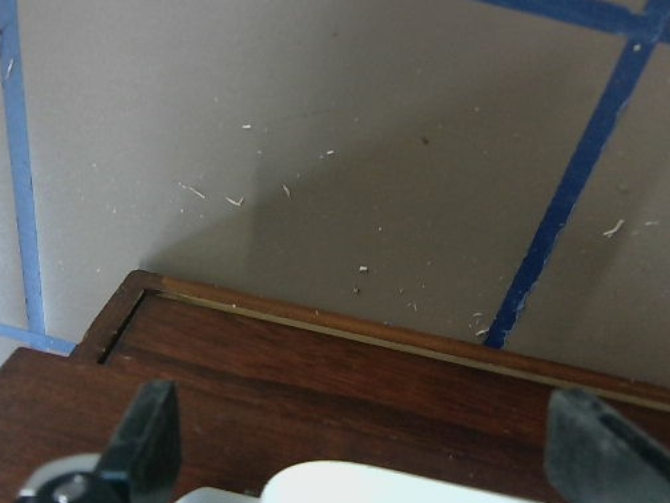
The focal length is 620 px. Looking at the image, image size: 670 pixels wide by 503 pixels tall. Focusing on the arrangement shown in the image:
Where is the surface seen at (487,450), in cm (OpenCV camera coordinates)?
(6.3, 8.2, 26.0)

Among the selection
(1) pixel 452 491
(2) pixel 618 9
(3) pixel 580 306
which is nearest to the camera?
(1) pixel 452 491

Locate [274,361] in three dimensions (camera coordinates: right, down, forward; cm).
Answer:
(-2.7, 4.9, 27.7)

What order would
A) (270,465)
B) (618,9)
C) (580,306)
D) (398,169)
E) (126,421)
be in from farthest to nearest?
(580,306) > (398,169) > (270,465) > (618,9) > (126,421)

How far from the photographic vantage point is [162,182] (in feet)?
0.916

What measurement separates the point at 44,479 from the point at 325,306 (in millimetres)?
213

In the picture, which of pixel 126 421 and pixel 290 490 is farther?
pixel 290 490

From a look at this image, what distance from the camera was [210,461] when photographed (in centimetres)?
23.1

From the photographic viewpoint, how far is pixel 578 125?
0.237 m

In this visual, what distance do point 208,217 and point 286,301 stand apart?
0.189ft

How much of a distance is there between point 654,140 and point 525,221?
0.186ft

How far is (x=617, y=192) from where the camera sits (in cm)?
25.0

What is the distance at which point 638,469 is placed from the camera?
0.107 m

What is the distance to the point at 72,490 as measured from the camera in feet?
0.319

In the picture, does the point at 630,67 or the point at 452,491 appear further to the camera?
the point at 630,67

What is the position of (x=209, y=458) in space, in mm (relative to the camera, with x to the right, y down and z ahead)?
(-47, 77, 231)

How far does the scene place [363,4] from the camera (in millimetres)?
223

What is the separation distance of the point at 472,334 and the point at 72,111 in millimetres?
210

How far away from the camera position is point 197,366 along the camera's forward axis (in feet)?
0.875

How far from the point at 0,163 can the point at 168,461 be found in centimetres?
21.2

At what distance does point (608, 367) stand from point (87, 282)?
26.3 centimetres

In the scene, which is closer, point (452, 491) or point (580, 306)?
point (452, 491)

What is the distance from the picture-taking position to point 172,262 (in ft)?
1.001
